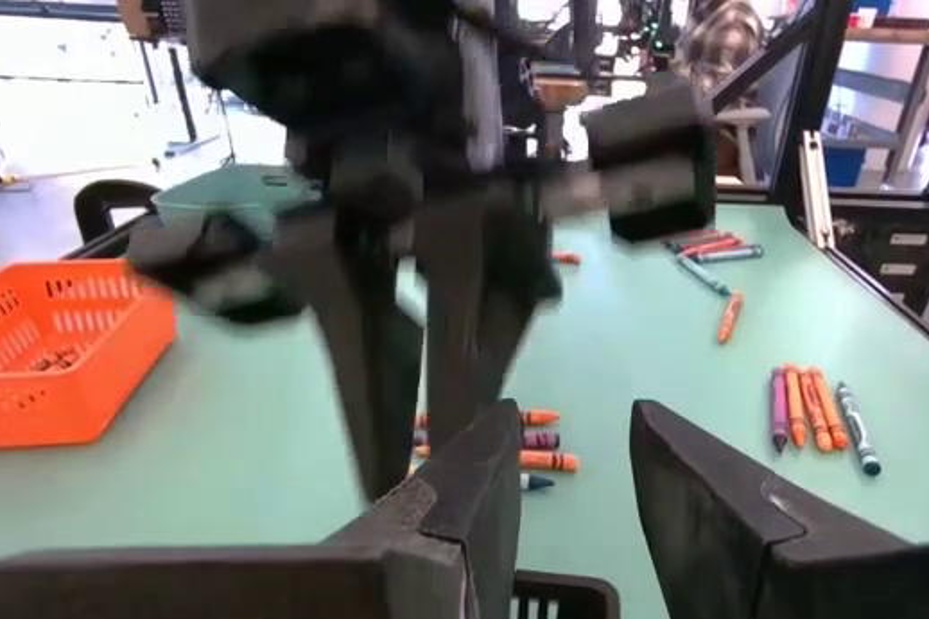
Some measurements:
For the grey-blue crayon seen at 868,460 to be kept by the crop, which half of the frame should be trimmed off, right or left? left
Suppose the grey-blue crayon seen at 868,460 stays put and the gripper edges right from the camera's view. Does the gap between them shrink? yes
